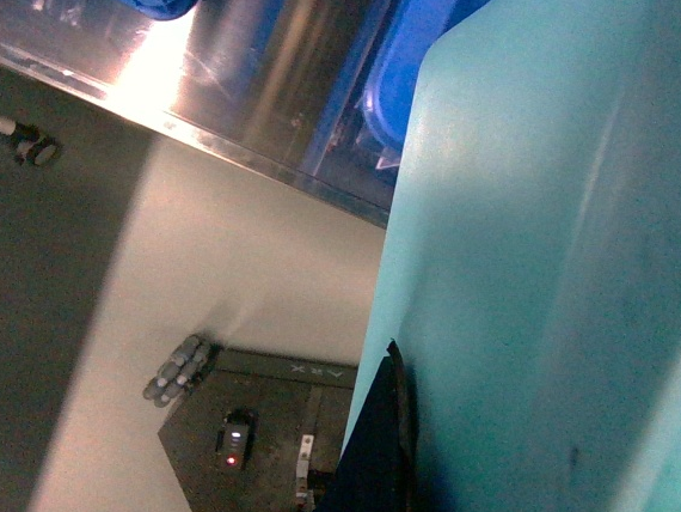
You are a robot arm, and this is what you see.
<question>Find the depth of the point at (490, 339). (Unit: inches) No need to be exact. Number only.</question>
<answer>3</answer>
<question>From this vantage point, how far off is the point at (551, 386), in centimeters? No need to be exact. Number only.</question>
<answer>6</answer>
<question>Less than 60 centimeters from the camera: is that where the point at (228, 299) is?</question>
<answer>no</answer>
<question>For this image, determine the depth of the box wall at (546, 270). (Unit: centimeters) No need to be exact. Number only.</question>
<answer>6</answer>
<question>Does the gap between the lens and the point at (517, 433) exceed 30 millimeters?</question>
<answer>yes</answer>
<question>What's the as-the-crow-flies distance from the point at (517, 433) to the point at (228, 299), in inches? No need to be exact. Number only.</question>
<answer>38</answer>
